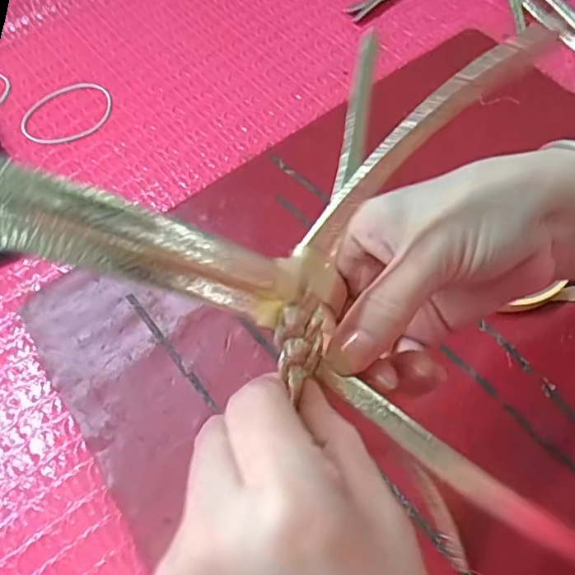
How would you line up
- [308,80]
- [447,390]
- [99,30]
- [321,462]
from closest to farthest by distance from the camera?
1. [321,462]
2. [447,390]
3. [308,80]
4. [99,30]

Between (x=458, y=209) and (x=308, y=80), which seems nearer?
(x=458, y=209)

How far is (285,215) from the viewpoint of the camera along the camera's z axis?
37.1cm

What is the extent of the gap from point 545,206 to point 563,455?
0.149 m

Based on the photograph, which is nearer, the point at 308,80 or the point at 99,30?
the point at 308,80

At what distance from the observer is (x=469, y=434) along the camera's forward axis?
287 mm

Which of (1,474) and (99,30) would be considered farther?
(99,30)

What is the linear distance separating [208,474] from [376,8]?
0.468 meters

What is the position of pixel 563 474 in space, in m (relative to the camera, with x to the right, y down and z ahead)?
(0.135, 0.092, 0.277)

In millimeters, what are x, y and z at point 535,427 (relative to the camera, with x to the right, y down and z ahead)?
(129, 73, 291)

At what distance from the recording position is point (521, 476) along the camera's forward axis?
27.7cm

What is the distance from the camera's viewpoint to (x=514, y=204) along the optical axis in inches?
7.61

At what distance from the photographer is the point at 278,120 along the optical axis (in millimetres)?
441

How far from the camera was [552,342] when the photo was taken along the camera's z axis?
314 millimetres

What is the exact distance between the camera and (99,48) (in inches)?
19.63

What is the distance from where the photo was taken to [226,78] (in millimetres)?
467

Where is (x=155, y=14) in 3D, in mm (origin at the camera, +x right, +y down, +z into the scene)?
(-123, -254, 522)

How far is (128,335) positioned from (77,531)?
109 millimetres

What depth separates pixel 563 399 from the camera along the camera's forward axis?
299 millimetres

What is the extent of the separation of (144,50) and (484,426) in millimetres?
412

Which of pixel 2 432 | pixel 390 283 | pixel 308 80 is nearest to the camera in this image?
pixel 390 283

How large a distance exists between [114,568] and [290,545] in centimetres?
21.8

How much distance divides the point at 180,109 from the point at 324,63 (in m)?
0.125
